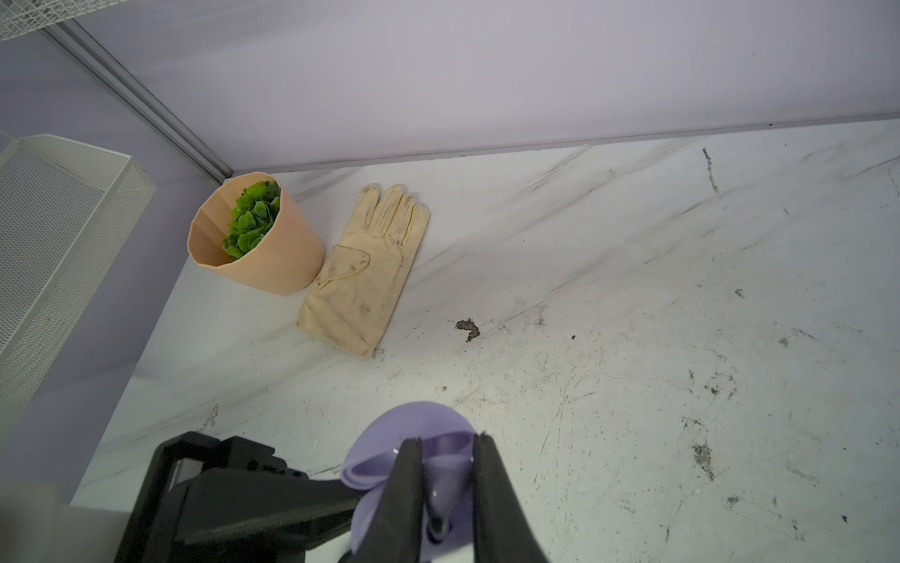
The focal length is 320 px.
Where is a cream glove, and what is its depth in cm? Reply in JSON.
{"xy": [362, 272], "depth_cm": 46.4}
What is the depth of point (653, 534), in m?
0.282
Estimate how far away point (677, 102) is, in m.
0.433
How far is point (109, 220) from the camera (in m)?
0.380
